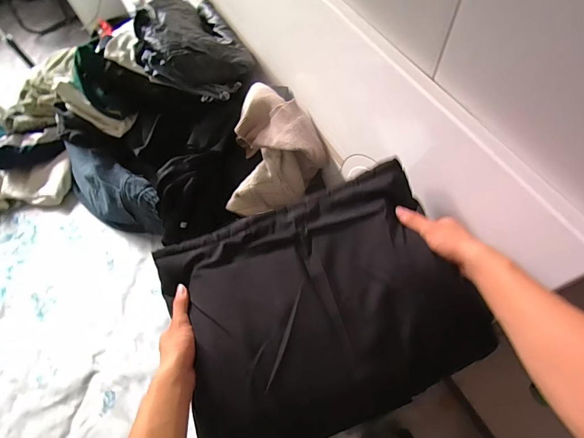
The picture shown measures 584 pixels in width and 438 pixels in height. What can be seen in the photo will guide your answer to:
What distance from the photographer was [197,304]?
50.9cm

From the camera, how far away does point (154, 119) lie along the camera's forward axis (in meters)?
0.96

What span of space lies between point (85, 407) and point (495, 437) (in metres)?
1.18

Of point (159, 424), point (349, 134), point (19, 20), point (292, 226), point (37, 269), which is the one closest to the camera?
point (159, 424)

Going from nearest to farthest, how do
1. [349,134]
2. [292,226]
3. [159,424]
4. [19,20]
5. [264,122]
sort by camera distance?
[159,424] → [292,226] → [264,122] → [349,134] → [19,20]

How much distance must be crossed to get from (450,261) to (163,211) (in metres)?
0.72

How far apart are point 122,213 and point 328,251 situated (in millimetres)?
745

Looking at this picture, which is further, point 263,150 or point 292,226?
point 263,150

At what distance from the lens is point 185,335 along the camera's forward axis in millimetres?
484

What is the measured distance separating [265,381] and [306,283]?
137 millimetres

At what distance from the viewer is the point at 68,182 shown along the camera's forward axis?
113.4 centimetres

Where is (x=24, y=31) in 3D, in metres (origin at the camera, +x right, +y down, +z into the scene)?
(-1.546, -1.083, 2.023)

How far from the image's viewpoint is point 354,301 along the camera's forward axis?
1.540 ft

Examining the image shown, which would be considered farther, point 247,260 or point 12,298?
point 12,298

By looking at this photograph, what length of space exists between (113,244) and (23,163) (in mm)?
421

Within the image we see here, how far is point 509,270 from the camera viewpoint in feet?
1.30

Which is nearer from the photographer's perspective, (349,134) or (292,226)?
(292,226)

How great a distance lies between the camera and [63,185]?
1133 mm

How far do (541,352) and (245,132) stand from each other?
0.72 meters

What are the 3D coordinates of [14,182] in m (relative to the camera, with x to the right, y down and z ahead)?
(-0.902, -0.119, 1.140)

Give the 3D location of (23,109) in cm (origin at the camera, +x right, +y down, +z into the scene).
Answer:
(-86.7, -35.5, 113.2)

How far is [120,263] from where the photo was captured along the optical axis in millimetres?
1037

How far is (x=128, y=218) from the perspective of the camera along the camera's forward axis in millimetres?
1026
